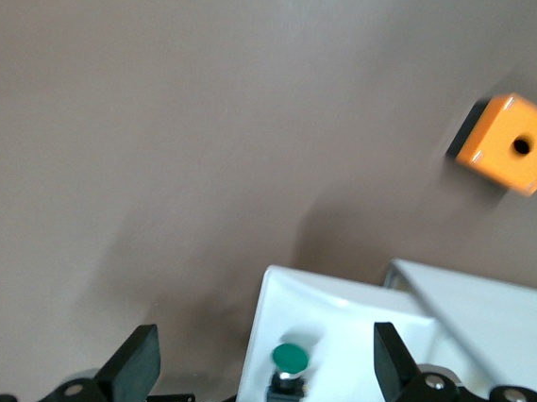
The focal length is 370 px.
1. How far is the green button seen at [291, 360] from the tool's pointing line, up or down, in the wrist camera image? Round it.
Moving 12cm down aligns it.
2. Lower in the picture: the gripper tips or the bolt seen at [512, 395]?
The bolt seen at [512, 395] is lower in the picture.
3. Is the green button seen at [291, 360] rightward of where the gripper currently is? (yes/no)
yes
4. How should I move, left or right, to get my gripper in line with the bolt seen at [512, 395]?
Should be right.
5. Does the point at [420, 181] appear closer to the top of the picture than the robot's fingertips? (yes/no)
Yes.
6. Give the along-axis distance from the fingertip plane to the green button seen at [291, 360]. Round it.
The green button seen at [291, 360] is 18cm ahead.
